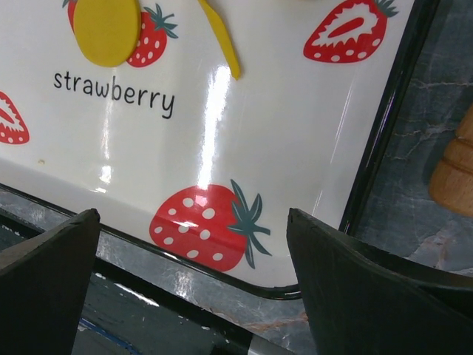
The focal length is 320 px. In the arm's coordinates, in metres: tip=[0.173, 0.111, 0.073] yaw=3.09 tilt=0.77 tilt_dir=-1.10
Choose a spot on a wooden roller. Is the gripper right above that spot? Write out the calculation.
Wooden roller: pixel (469, 184)
Where the gripper would land: (235, 184)
Error right in the picture ≈ 0.111 m
Error up in the picture ≈ 0.018 m
Picture right, in the arm's axes = (cos(yaw), sin(yaw)) = (cos(3.09), sin(3.09)) = (-0.999, 0.052)
Picture up, in the arm's axes = (-sin(yaw), cos(yaw)) = (-0.052, -0.999)
Move = error right × picture right + error up × picture up = 0.111 × (-0.999, 0.052) + 0.018 × (-0.052, -0.999) = (-0.112, -0.012) m
New position = tip + move = (0.173, 0.111) + (-0.112, -0.012) = (0.061, 0.099) m
Length of the move = √((-0.112)² + (-0.012)²) = 0.113 m
Lined up (within 0.02 m)? 0.113 ≥ 0.02, so no
